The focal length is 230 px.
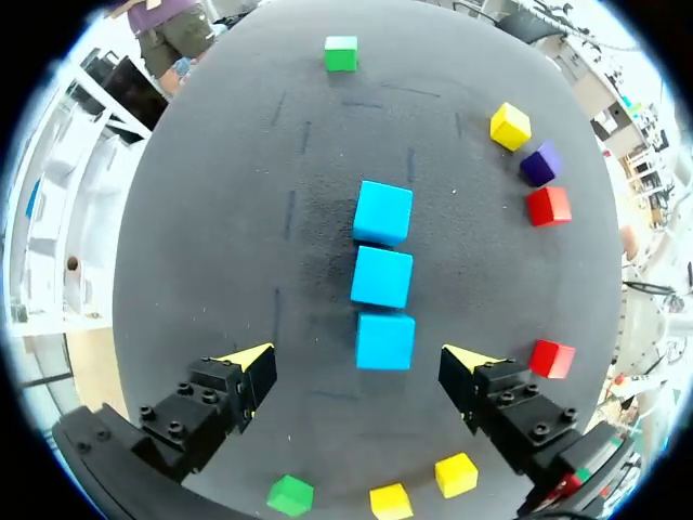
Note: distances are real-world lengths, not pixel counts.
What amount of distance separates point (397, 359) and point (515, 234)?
0.14 meters

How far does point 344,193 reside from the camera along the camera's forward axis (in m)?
0.15

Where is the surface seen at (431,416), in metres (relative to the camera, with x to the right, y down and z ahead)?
(0.058, 0.118, 0.143)

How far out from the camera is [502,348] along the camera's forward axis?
14.9cm

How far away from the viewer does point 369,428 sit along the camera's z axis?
14.1 cm

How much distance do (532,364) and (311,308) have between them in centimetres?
19.7

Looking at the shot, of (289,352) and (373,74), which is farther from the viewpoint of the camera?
(373,74)

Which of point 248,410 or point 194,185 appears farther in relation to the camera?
point 194,185

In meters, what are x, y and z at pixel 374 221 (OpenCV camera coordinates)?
(0.010, -0.024, 0.124)

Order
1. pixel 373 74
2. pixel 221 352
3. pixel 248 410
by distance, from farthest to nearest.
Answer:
1. pixel 373 74
2. pixel 221 352
3. pixel 248 410

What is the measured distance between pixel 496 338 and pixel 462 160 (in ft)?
0.48

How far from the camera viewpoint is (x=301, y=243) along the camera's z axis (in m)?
0.15

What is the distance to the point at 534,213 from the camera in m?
0.15

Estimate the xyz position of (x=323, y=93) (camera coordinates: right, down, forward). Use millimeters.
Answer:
(-31, -156, 164)

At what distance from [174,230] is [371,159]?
17.5 centimetres

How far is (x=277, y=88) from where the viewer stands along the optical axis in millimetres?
164

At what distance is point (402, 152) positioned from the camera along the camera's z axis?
160mm

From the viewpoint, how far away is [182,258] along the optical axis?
0.481ft

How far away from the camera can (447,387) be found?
89 mm

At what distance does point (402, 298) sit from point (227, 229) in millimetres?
132

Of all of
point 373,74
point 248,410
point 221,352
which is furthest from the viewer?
point 373,74

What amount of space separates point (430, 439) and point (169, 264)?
263 millimetres
